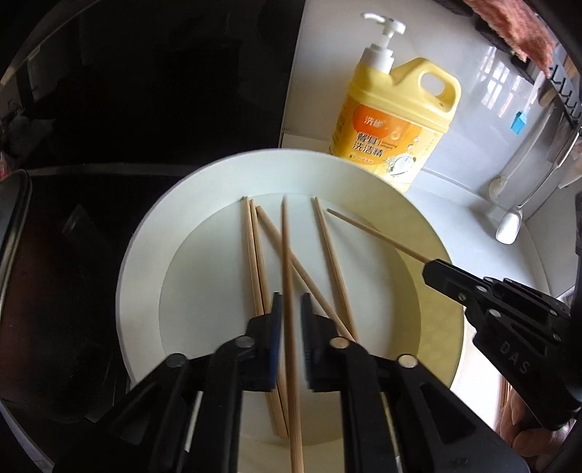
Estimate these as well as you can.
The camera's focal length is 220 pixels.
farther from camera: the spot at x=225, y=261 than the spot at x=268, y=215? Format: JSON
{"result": false}

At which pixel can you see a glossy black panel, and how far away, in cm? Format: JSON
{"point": [153, 80], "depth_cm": 17}

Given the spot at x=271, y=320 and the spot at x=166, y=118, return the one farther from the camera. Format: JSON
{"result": "spot at x=166, y=118"}

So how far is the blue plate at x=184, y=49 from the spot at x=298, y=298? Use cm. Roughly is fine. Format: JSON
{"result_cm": null}

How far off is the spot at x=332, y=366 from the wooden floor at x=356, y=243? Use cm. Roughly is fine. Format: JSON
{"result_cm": null}

